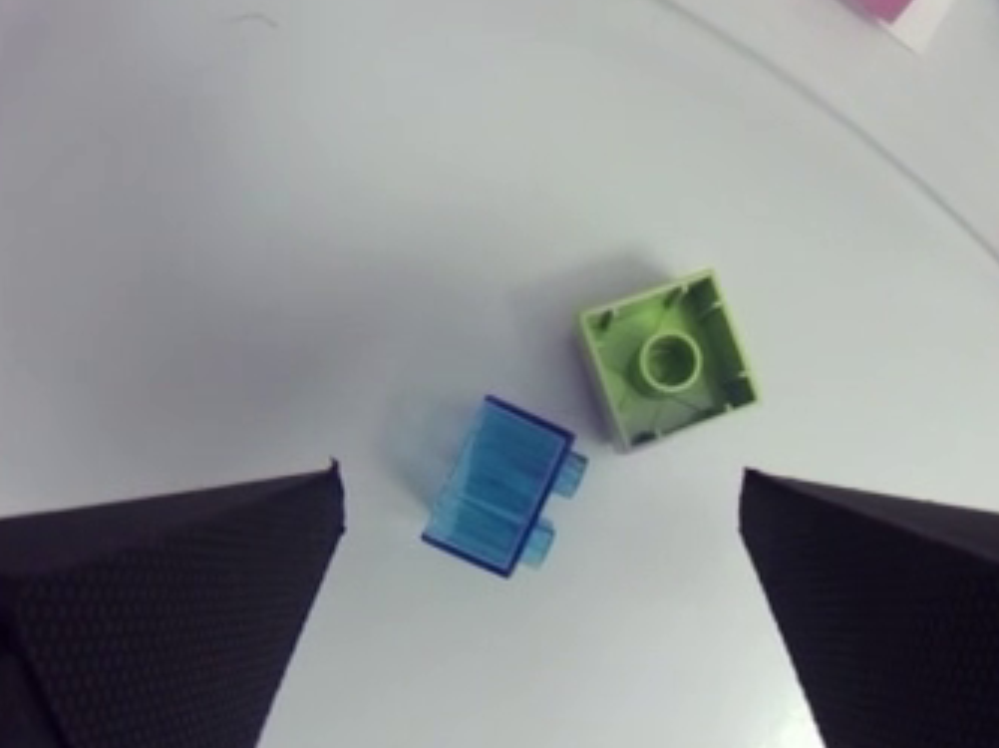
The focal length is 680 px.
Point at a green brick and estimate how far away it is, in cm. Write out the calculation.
Position in the image: (668, 363)
Edges: (641, 295), (689, 427)
Span in pixels = sqrt((689 - 641)^2 + (427 - 295)^2) = 140 px
Real span ≈ 3.1 cm
Distance = focal length * real span / span in pixels = 680 * 3.1 / 140 = 15.1 cm
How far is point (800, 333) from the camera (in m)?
0.166
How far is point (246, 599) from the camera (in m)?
0.074
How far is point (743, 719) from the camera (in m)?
0.145
